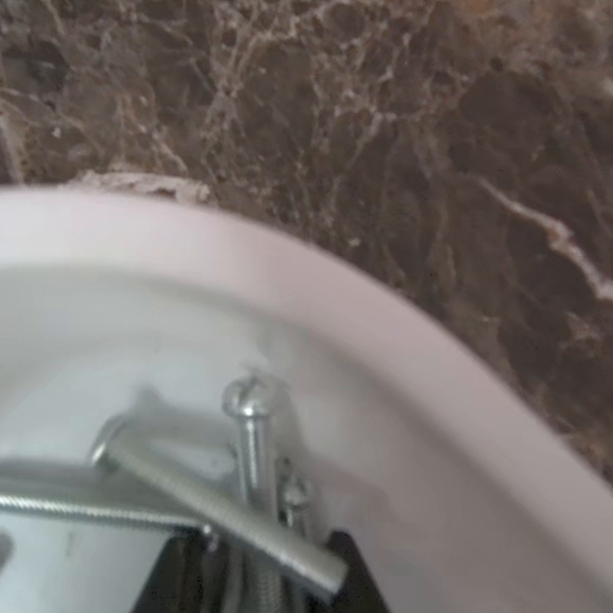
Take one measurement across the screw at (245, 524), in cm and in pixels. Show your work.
Real span ≈ 4.6 cm
Edges: (101, 437), (342, 583)
Apparent span = √((342 - 101)² + (583 - 437)²) = 282 px
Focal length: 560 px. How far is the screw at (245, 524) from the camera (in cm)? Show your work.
Depth = focal length × real span / apparent span = 560 × 4.6 / 282 = 9.1 cm
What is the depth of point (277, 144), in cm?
11.3
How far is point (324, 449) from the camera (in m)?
0.101
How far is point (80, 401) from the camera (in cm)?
10.1
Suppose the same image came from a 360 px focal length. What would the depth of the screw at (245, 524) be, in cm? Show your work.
Depth = focal length × real span / apparent span = 360 × 4.6 / 282 = 5.9 cm
